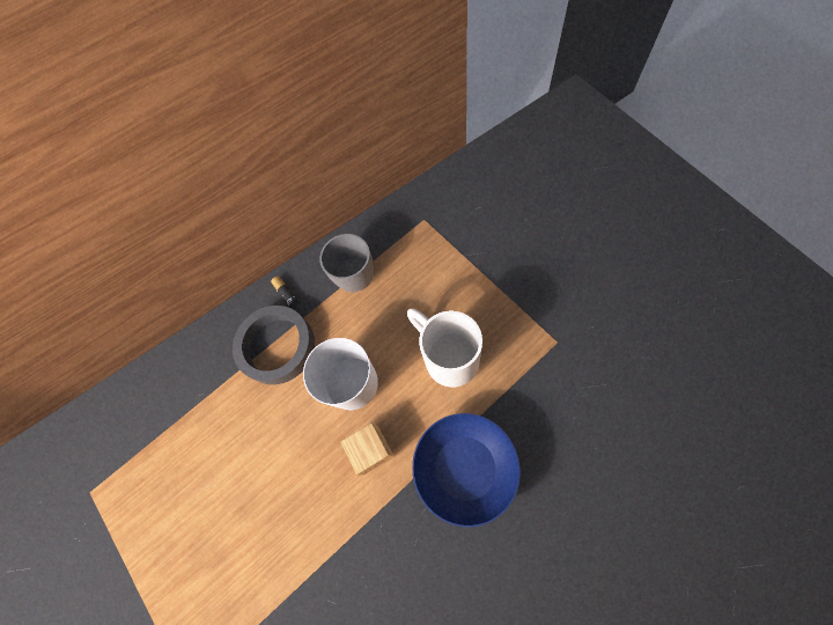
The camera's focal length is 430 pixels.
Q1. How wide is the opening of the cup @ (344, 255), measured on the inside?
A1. 2.4 in

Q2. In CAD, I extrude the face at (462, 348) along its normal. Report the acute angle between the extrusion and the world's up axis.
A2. 0°

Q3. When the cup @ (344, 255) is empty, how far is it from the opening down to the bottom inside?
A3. 2.0 in

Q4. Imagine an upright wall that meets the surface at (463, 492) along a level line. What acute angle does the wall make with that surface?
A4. 90°

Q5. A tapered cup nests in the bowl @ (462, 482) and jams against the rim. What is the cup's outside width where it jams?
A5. 4.4 in

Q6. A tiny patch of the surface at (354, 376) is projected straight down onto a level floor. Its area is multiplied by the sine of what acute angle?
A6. 90°

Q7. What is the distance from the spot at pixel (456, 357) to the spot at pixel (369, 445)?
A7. 5.9 in

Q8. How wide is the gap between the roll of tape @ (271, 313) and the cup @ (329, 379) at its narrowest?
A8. 1.2 in

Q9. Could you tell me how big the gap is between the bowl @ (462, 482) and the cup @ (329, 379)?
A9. 3.1 in

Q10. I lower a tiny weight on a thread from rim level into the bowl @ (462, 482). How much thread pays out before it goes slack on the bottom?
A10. 1.2 in

